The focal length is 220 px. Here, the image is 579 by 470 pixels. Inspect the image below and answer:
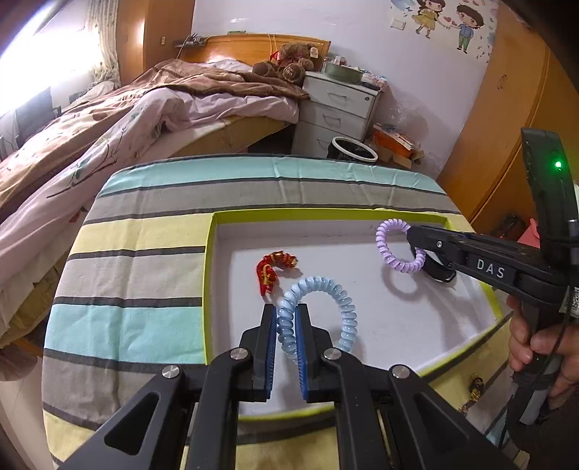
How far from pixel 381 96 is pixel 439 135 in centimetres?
49.1

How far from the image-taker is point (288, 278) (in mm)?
180

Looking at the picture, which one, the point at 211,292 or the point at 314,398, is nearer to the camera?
the point at 314,398

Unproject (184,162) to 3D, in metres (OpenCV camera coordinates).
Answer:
(-0.141, -0.125, 0.264)

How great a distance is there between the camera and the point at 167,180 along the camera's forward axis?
0.787 ft

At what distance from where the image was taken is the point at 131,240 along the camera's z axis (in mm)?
178

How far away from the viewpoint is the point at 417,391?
0.166 ft

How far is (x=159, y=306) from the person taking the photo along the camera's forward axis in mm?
146

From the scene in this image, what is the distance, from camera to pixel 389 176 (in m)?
0.33

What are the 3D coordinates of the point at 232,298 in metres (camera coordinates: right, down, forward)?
(-0.041, 0.034, 0.162)

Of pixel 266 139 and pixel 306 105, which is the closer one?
pixel 306 105

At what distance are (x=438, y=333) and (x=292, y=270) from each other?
15.3 centimetres

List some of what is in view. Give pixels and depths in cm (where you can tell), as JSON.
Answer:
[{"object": "bed", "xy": [108, 119]}, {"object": "striped cloth", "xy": [126, 253], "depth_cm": 16.8}, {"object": "black band", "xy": [439, 272]}, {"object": "light-blue spiral hair tie", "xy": [344, 310]}, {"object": "purple spiral hair tie", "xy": [385, 246]}]

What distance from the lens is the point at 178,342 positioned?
0.13 metres

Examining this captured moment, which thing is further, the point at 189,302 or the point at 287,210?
the point at 287,210

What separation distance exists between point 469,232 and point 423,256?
0.731ft

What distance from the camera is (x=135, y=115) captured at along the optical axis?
391 mm

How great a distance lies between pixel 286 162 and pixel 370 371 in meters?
0.28
